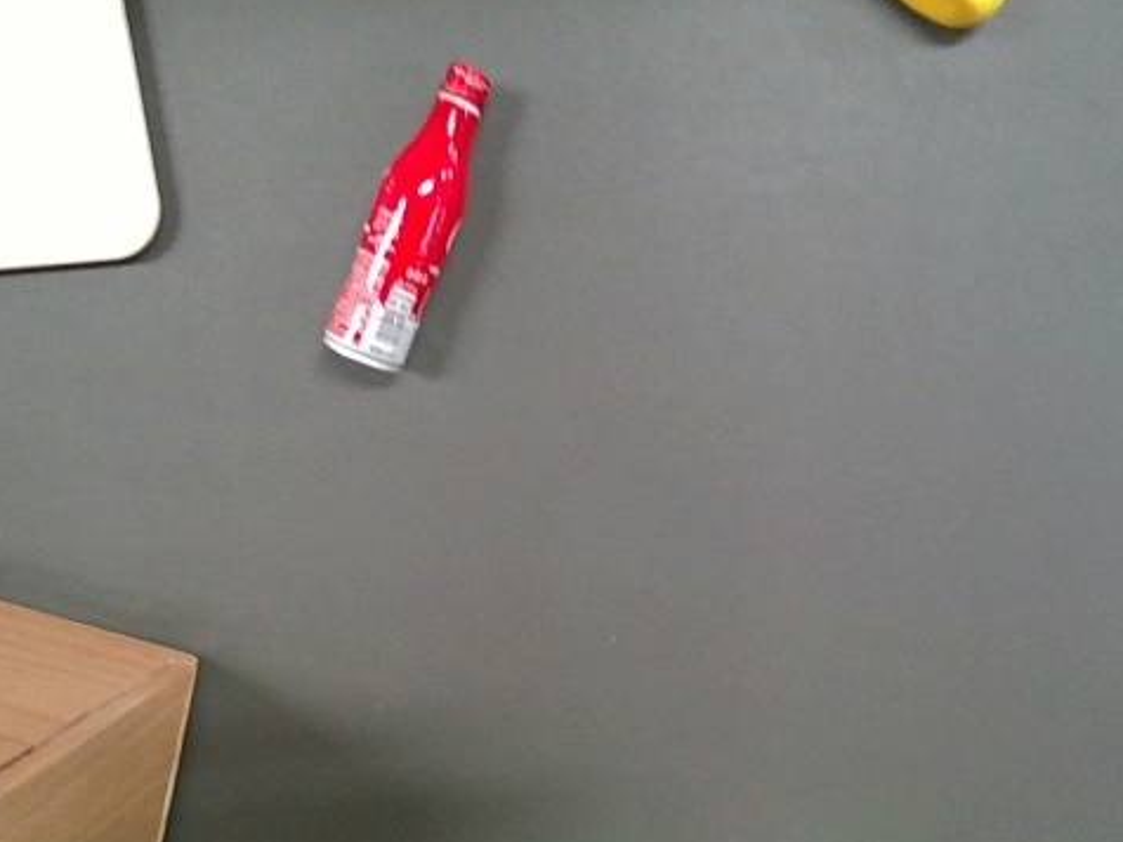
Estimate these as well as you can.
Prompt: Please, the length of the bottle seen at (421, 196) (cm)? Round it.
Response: 19 cm

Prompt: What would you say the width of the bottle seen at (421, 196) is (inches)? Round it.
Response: 2 in

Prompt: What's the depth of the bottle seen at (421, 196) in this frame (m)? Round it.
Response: 0.55 m

